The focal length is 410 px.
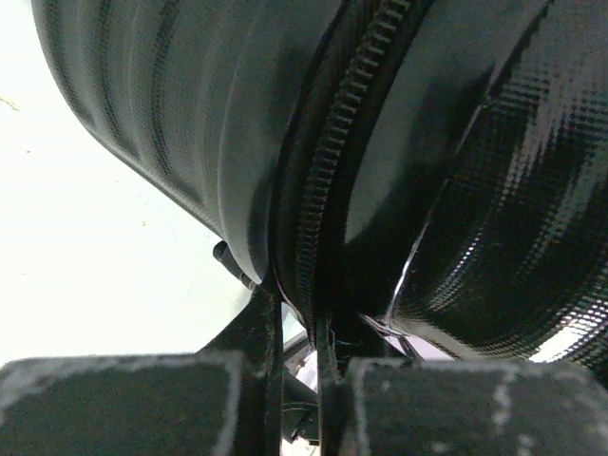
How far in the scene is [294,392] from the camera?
0.483 m

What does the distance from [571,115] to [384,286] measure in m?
0.051

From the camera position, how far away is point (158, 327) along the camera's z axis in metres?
0.255

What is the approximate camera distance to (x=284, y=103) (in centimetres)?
8.3

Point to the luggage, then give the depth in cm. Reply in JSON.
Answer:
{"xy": [191, 104], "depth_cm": 10.0}

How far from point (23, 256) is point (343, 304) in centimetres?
12.7

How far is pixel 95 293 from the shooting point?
0.196m

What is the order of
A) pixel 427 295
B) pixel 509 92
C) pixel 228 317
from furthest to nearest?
pixel 228 317 > pixel 427 295 > pixel 509 92

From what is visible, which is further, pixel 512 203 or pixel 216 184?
pixel 216 184

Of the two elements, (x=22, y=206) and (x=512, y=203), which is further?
(x=22, y=206)

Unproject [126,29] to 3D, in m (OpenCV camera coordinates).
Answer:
(-0.044, -0.050, 0.102)

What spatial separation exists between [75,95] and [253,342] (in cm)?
10.0

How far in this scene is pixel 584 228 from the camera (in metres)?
0.067

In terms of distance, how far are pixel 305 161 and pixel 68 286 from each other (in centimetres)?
14.5

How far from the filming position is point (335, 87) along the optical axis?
80 millimetres

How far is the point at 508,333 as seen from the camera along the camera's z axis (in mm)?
82

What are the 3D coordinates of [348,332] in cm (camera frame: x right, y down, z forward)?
(0.9, 2.2, 8.6)

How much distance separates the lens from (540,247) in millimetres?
72
